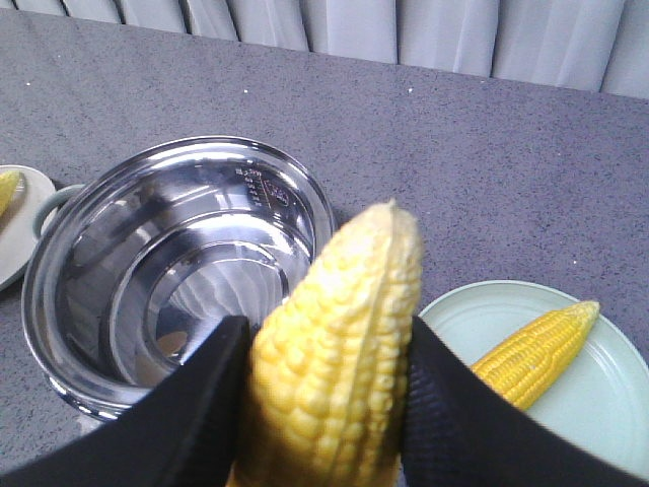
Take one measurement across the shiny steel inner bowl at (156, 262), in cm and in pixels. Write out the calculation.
Real span ≈ 24.1 cm
Edges: (27, 346), (305, 168)
Apparent span = √((305 − 27)² + (346 − 168)²) = 330 px
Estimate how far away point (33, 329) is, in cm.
35.3
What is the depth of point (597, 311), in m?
0.42
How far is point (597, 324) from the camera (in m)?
0.41
